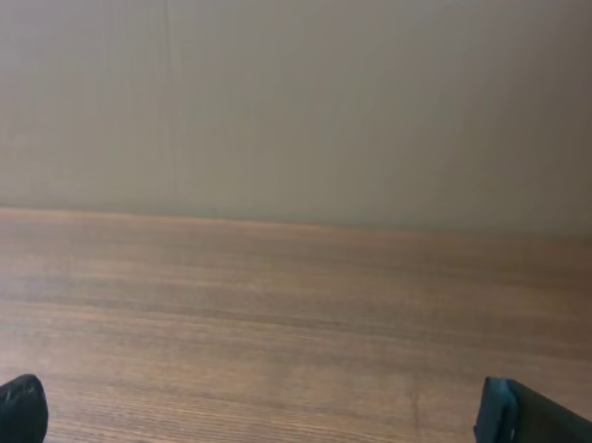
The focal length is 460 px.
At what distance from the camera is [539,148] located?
1.918 ft

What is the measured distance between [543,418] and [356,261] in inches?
18.10

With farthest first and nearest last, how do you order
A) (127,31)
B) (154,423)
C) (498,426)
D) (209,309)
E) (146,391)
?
(127,31) > (209,309) > (146,391) > (154,423) > (498,426)

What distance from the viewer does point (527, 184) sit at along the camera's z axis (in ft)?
1.978

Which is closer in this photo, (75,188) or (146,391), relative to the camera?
(146,391)

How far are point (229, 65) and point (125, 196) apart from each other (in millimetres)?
244

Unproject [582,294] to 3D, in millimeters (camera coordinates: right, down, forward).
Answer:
(296, 75, 486)

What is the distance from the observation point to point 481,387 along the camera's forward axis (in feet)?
1.174

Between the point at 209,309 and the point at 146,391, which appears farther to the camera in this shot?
the point at 209,309

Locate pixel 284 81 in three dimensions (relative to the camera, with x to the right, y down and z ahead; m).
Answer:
(-0.015, -0.175, 0.575)

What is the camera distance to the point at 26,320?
41.2 cm

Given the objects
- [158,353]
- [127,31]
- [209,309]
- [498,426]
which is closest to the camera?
[498,426]

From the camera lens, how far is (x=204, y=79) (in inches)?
22.90

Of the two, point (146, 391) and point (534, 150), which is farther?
point (534, 150)

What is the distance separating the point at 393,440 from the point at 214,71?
46.3 cm

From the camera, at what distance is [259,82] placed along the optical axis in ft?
1.895

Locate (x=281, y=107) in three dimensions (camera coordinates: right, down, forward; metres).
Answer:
(-0.019, -0.145, 0.588)

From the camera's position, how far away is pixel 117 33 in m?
0.567

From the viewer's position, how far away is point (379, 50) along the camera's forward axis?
552mm

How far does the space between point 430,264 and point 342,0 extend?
12.60 inches

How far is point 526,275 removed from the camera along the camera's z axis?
1.695 feet

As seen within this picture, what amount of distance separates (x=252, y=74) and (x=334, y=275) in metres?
0.271

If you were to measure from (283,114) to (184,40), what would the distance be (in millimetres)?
153
